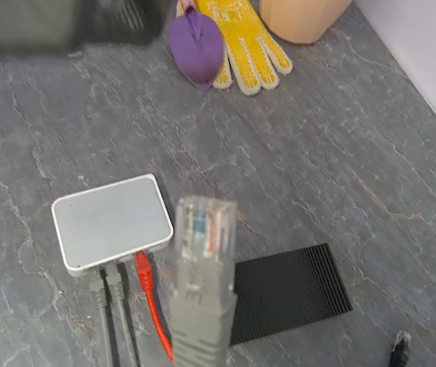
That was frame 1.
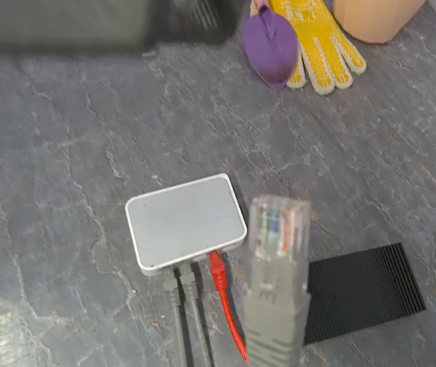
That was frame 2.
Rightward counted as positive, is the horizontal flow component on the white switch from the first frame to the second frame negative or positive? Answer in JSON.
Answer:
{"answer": "positive"}
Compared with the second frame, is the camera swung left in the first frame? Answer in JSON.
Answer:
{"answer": "no"}
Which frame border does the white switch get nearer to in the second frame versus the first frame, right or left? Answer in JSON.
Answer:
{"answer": "right"}
